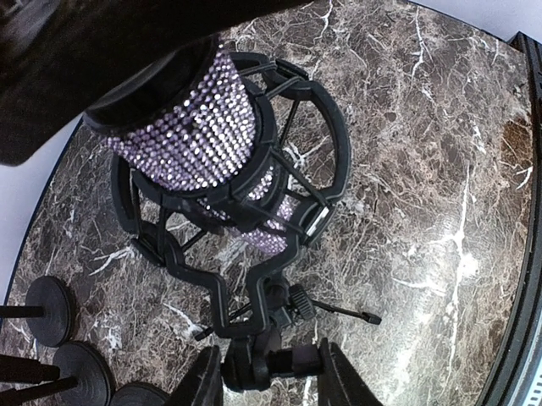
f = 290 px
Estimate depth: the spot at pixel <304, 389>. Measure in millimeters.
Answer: roughly 273 mm
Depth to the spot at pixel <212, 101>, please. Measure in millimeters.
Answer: roughly 66 mm
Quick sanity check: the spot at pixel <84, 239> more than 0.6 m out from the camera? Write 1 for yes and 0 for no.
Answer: 0
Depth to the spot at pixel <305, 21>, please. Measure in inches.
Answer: roughly 16.3 in
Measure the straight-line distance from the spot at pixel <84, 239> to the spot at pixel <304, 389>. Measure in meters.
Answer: roughly 0.348 m
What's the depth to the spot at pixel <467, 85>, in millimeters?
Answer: roughly 344 mm
